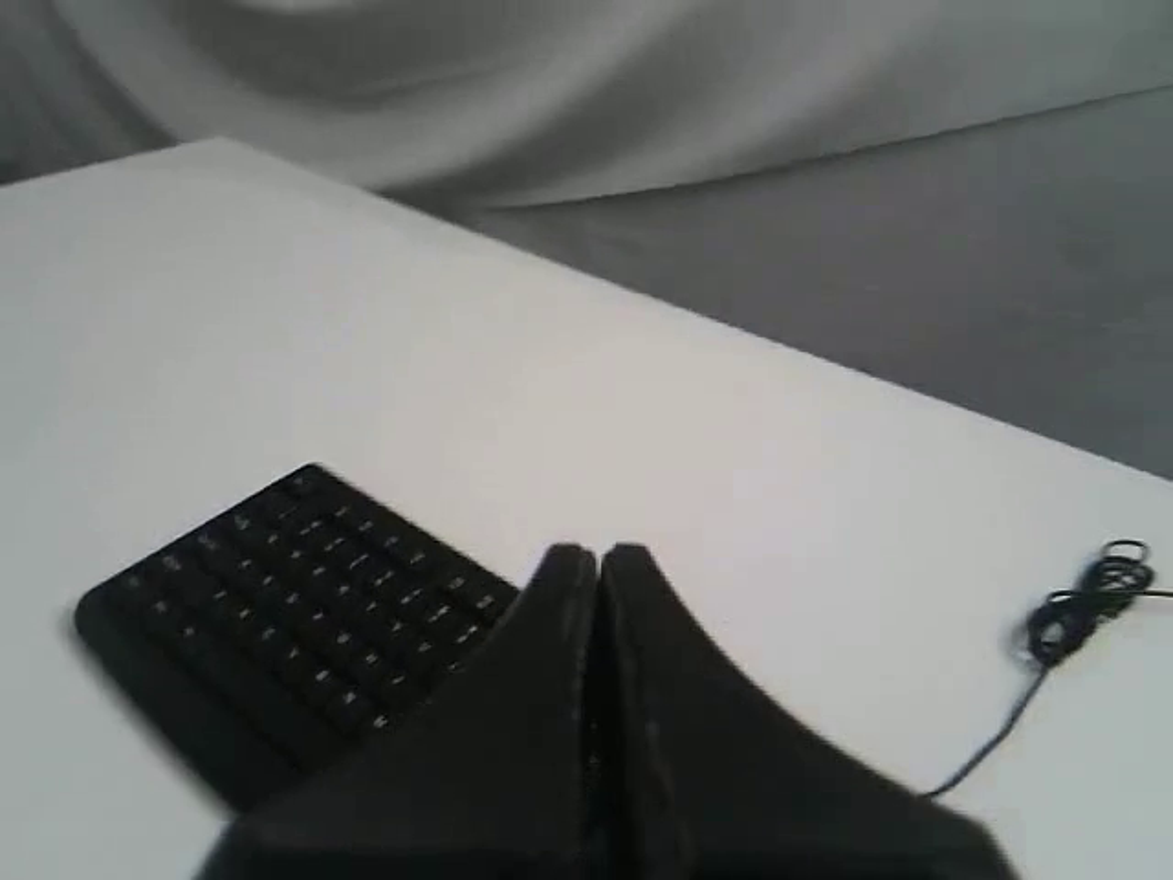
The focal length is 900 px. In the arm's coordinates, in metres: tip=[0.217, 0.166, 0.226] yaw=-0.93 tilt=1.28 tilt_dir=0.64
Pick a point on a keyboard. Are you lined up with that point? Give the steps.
Keyboard: at (286, 631)
Spot straight below the gripper: below the picture
Offset right in the picture ≈ -0.128 m
Offset up in the picture ≈ 0.190 m
Picture right, in the arm's axes = (cos(yaw), sin(yaw)) = (cos(-0.93), sin(-0.93)) = (0.598, -0.802)
Picture up, in the arm's axes = (-sin(yaw), cos(yaw)) = (0.802, 0.598)
Move = offset right × picture right + offset up × picture up = -0.128 × (0.598, -0.802) + 0.190 × (0.802, 0.598) = (0.076, 0.216) m
Target = tip + move = (0.217, 0.166) + (0.076, 0.216) = (0.293, 0.382) m
Length of the move = √(0.076² + 0.216²) = 0.229 m
Lined up (within 0.02 m)? 0.229 ≥ 0.02, so no
